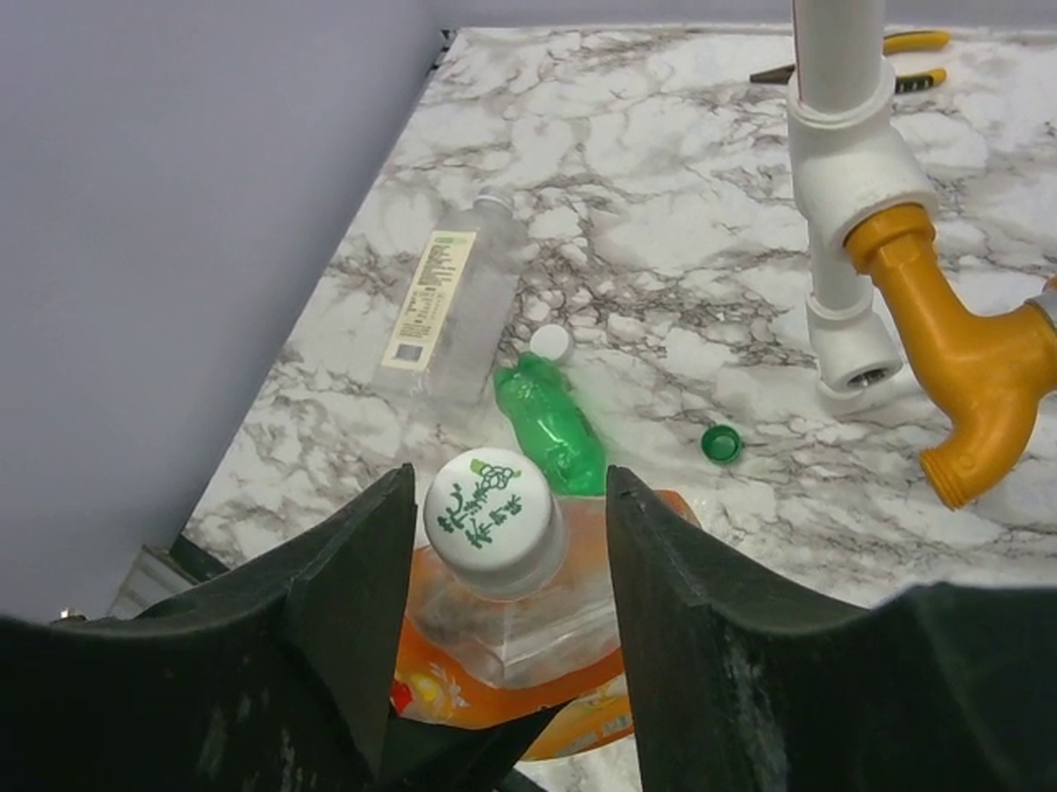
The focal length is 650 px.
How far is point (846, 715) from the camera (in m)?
0.040
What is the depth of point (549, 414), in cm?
52.4
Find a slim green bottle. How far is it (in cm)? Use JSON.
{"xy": [559, 441], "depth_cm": 51.3}
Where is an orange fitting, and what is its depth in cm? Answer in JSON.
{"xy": [985, 370], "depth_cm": 19.1}
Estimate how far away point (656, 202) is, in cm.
62.2
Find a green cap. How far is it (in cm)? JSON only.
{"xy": [720, 444], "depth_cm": 50.6}
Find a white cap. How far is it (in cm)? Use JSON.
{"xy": [497, 532], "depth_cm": 14.2}
